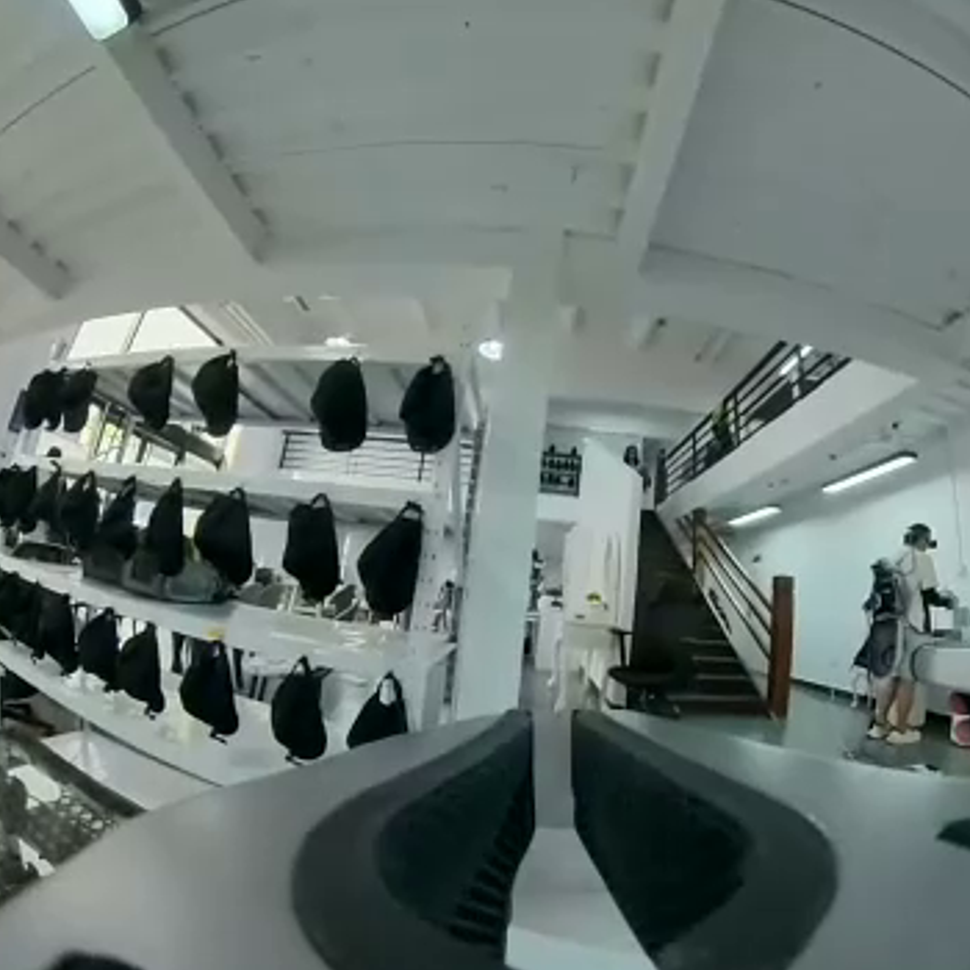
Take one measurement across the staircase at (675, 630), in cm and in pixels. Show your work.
Physical size ≈ 68.1 cm
Opposite edges: (633, 656), (709, 611)
Apparent size = √((709 - 633)² + (656 - 611)²) = 88 px
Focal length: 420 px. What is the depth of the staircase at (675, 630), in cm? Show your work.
Depth = focal length · physical size / apparent size = 420 · 68.1 / 88 = 325.0 cm
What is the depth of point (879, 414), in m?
2.624
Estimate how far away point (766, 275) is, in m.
1.793
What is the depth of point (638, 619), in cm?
328.5
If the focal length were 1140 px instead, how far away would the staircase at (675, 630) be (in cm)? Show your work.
Depth = focal length · physical size / apparent size = 1140 · 68.1 / 88 = 882.2 cm
